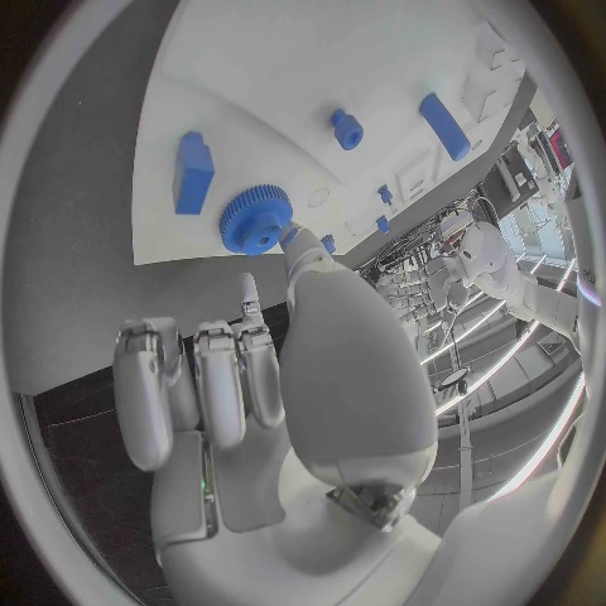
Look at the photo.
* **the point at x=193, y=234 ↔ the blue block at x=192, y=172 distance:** 73mm
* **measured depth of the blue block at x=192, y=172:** 51mm
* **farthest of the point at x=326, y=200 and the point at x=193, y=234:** the point at x=326, y=200
